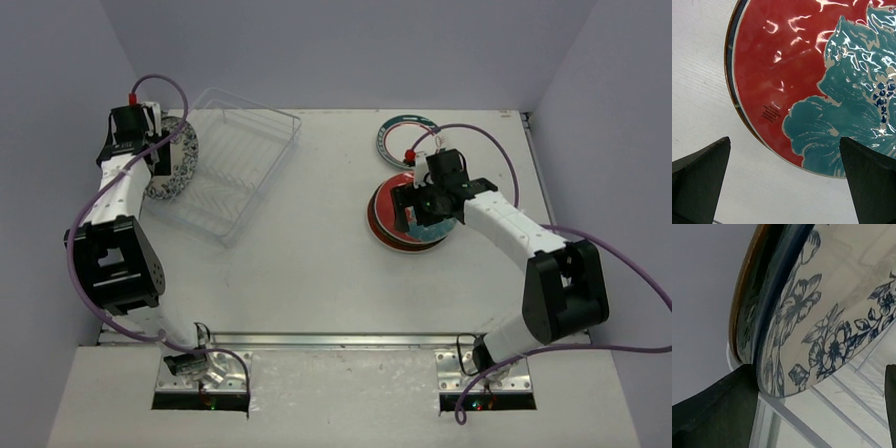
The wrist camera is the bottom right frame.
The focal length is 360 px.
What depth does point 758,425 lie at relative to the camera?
1.205 ft

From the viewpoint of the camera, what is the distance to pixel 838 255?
0.15 metres

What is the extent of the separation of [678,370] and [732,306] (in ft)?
0.62

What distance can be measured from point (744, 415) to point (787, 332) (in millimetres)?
48

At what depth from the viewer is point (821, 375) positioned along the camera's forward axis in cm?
22.1

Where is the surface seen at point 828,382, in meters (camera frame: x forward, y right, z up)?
(0.325, 0.041, -0.042)

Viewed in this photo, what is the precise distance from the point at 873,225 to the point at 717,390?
0.315 feet

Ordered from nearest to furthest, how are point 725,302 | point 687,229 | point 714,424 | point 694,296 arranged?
point 714,424 < point 687,229 < point 694,296 < point 725,302

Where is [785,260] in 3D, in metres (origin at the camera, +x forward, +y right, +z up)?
(0.092, 0.001, 0.019)

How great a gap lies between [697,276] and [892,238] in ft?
0.50

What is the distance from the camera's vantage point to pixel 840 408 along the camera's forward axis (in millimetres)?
323

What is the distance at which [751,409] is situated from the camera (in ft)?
0.47

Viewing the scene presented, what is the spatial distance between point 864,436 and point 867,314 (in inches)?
5.03

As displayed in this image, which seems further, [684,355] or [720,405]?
[684,355]

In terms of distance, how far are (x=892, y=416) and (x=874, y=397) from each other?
0.608 ft

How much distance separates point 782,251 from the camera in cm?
9.1

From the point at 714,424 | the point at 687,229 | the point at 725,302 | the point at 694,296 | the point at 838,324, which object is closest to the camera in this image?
the point at 714,424

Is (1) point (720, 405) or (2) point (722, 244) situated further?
(2) point (722, 244)

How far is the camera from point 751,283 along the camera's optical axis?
0.10 metres

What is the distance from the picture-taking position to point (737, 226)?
0.30 metres

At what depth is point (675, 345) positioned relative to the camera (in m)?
0.28

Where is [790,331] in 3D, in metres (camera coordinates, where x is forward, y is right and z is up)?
(0.167, 0.003, 0.002)

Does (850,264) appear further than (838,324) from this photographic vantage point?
No
